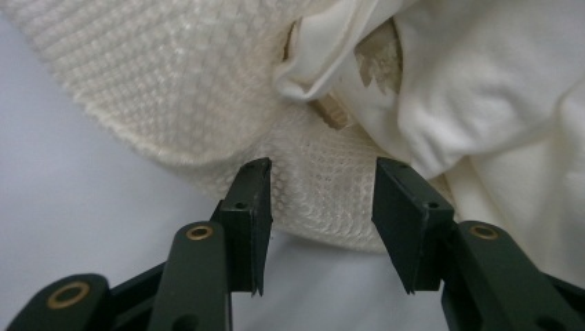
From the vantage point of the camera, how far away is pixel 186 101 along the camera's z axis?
7.7 centimetres

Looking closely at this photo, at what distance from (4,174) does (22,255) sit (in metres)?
0.04

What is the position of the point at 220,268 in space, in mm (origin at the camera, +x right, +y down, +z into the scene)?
(-14, 20, 57)

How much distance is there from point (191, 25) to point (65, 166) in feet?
0.36

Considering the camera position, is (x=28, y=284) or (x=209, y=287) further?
(x=28, y=284)

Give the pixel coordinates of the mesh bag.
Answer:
(171,83)

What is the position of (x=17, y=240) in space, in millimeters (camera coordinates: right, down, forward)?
(-109, 30, 118)

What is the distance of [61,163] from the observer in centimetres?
13.7

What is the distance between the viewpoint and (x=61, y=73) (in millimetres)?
77

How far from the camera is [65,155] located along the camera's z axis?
14.0cm

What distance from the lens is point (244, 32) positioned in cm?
7.4

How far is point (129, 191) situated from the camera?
0.422 ft

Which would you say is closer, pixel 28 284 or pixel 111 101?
pixel 111 101

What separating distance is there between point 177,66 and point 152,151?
24 mm

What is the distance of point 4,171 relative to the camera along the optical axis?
13.5cm

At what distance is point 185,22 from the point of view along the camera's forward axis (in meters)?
0.07

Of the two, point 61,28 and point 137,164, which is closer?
point 61,28
